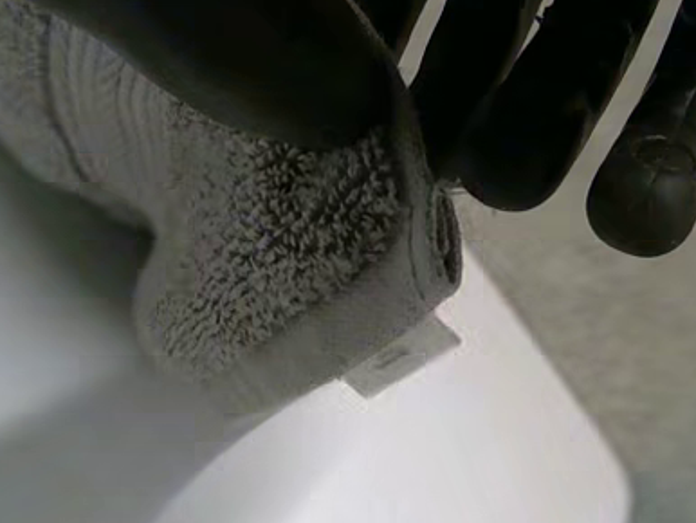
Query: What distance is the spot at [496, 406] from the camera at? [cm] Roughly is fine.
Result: 62 cm.
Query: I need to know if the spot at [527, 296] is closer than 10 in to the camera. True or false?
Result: False.
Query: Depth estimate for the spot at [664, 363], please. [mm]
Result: 707 mm.
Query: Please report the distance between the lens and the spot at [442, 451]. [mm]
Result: 527 mm.
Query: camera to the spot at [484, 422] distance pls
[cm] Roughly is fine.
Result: 59 cm.
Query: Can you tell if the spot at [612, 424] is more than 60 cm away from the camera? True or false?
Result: True.
